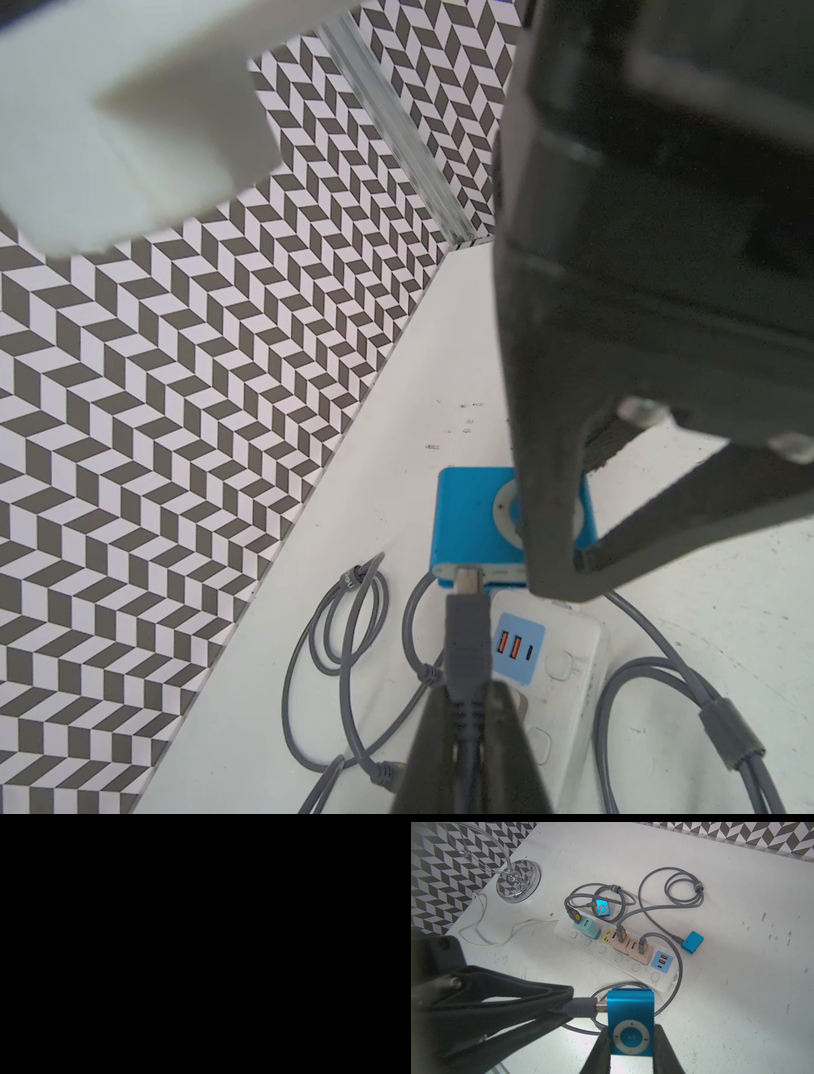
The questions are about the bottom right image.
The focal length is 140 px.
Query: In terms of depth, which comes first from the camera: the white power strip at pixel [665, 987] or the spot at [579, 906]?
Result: white power strip at pixel [665, 987]
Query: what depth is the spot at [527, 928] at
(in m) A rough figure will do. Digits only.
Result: 0.41
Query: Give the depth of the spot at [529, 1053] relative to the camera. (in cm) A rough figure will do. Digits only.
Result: 30
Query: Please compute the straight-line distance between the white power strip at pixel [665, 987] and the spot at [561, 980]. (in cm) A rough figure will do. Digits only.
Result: 24
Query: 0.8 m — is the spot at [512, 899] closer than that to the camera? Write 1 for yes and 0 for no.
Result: 1
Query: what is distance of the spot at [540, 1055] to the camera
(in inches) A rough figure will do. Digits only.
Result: 12
